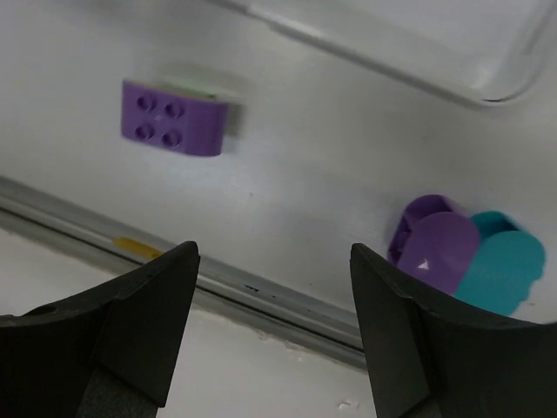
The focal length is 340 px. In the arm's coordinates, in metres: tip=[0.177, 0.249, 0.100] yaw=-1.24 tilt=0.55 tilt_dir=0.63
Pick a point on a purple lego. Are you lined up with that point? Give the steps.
Purple lego: pixel (178, 124)
Where the gripper would land: (302, 191)
Gap right in the image ≈ -0.063 m
Gap up in the image ≈ 0.048 m
Image right, in the arm's axes = (cos(yaw), sin(yaw)) = (cos(-1.24), sin(-1.24)) = (0.325, -0.946)
Image up, in the arm's axes = (-sin(yaw), cos(yaw)) = (0.946, 0.325)
Move = gap right × image right + gap up × image up = -0.063 × (0.325, -0.946) + 0.048 × (0.946, 0.325) = (0.025, 0.075) m
New position = tip + move = (0.177, 0.249) + (0.025, 0.075) = (0.202, 0.324) m
Distance to move = √(0.025² + 0.075²) = 0.079 m
Lined up (within 0.02 m)? 0.079 ≥ 0.02, so no
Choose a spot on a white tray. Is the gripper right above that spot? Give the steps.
White tray: pixel (479, 51)
Where the gripper would land: (302, 191)
Gap right in the image ≈ 0.096 m
Gap up in the image ≈ 0.085 m
Image right, in the arm's axes = (cos(yaw), sin(yaw)) = (cos(-1.24), sin(-1.24)) = (0.325, -0.946)
Image up, in the arm's axes = (-sin(yaw), cos(yaw)) = (0.946, 0.325)
Move = gap right × image right + gap up × image up = 0.096 × (0.325, -0.946) + 0.085 × (0.946, 0.325) = (0.112, -0.063) m
New position = tip + move = (0.177, 0.249) + (0.112, -0.063) = (0.289, 0.186) m
Distance to move = √(0.112² + (-0.063)²) = 0.129 m
Lined up (within 0.02 m)? 0.129 ≥ 0.02, so no
